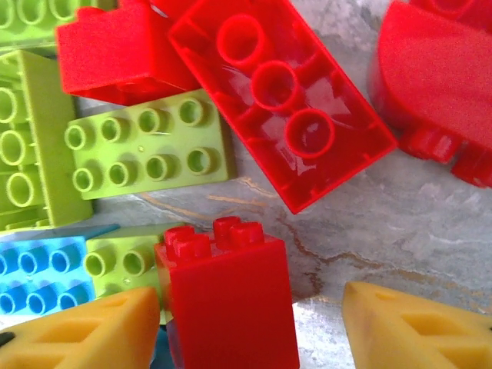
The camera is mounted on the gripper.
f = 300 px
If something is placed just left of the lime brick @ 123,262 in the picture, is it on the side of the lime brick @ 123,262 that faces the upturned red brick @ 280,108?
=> no
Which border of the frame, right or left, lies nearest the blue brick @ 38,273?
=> left
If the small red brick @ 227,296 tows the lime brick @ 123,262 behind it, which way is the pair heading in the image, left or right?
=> right
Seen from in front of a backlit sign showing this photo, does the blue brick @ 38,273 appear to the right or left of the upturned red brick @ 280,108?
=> left
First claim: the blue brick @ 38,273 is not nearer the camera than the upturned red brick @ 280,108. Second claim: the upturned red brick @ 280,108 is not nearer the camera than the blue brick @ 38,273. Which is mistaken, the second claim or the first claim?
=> the second claim
